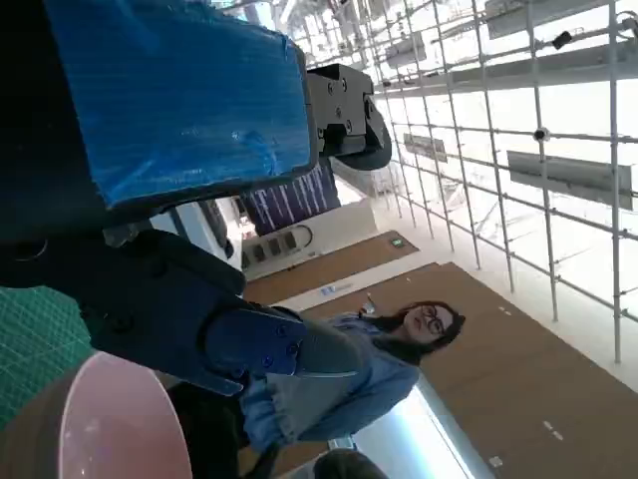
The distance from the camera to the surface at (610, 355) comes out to 7 feet.
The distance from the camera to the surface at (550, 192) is 9 feet.
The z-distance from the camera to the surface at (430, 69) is 12 feet.
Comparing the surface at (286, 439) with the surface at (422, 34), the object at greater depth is the surface at (422, 34).
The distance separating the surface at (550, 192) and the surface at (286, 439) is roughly 8 feet.
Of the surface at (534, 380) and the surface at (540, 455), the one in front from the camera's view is the surface at (540, 455).
